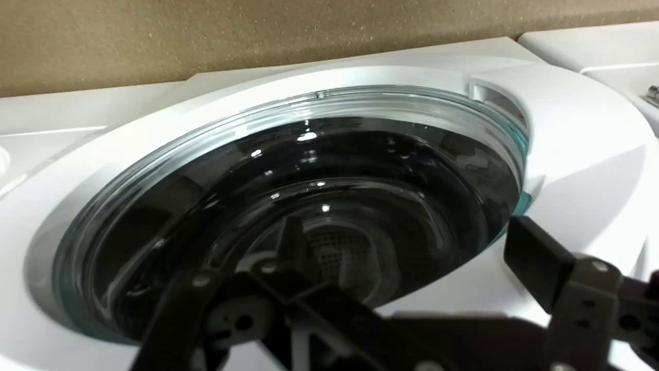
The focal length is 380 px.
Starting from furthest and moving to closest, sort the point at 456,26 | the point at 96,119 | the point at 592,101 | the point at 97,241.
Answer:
1. the point at 456,26
2. the point at 96,119
3. the point at 97,241
4. the point at 592,101

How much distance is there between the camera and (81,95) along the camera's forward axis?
2.767ft

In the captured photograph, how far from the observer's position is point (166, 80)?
904 millimetres

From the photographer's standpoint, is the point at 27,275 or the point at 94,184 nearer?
the point at 27,275

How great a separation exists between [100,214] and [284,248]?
0.299 m

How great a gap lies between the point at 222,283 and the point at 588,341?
0.091 meters

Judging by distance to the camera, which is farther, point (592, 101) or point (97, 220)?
point (97, 220)

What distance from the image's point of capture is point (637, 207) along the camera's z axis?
0.191 meters

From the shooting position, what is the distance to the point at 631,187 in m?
0.199

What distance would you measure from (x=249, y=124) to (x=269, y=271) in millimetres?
381

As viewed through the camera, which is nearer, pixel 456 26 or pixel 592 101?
pixel 592 101

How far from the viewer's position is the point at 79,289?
11.51 inches

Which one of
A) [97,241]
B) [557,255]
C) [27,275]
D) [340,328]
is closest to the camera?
[340,328]

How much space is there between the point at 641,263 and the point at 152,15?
3.095 feet

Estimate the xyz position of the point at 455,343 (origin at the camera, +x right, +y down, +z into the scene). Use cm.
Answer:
(2.9, 3.7, 8.8)

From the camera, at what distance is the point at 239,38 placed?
84.5cm

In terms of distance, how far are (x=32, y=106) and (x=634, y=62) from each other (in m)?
1.107

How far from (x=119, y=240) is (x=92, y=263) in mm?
38

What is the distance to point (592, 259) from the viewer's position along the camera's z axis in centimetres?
12.1

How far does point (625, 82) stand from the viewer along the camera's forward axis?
482mm

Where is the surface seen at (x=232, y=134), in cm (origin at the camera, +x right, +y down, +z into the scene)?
(-12.3, -6.4, 46.5)

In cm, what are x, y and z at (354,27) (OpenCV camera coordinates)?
(4.7, -34.2, 81.2)

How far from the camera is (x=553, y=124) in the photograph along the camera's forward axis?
0.878 feet
